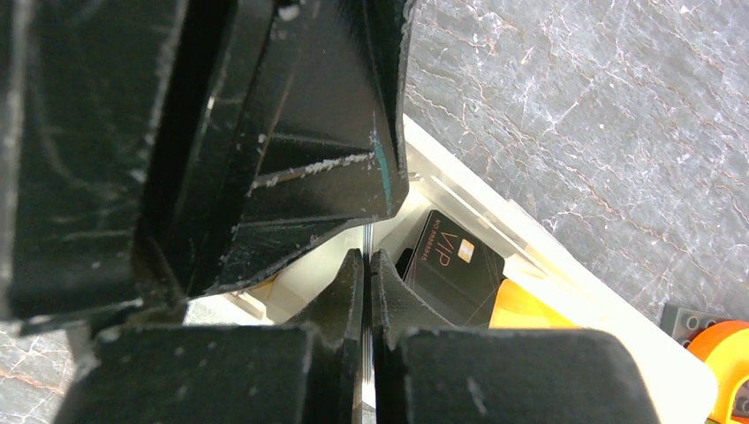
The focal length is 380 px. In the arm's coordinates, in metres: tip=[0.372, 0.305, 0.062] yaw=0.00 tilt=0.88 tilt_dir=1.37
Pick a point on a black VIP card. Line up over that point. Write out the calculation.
Black VIP card: at (453, 274)
Where the gripper would land: (345, 241)
Offset right in the image: about 0.049 m
Offset up in the image: about -0.014 m
Image right, in the arm's axes = (cos(yaw), sin(yaw)) = (cos(0.00), sin(0.00)) = (1.000, 0.000)
Image up, in the arm's axes = (-sin(yaw), cos(yaw)) = (0.000, 1.000)
Move = offset right * image right + offset up * image up = 0.049 * (1.000, 0.000) + (-0.014) * (0.000, 1.000) = (0.049, -0.014) m
New position = tip + move = (0.372, 0.305) + (0.049, -0.014) = (0.421, 0.291) m
Length of the move = sqrt(0.049^2 + (-0.014)^2) = 0.051 m
Lined up before the move (within 0.02 m)? 0.051 >= 0.02, so no
